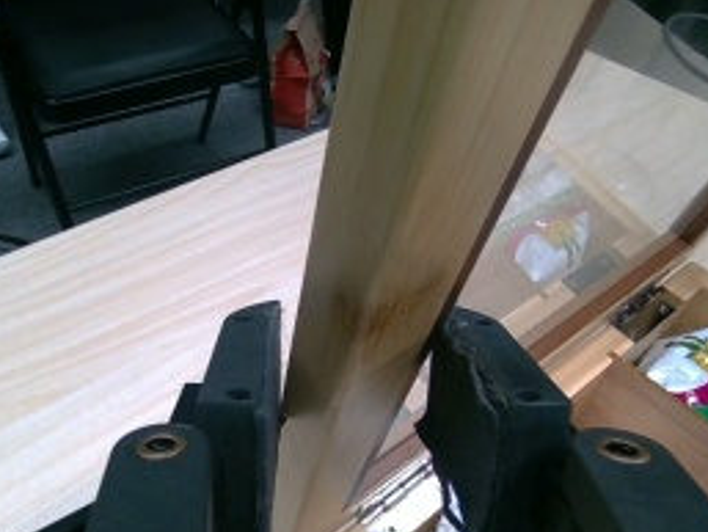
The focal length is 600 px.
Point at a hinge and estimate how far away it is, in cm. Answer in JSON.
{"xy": [403, 505], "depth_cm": 18.5}
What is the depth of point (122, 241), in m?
0.37
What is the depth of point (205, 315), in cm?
33.3
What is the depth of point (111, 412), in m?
0.29
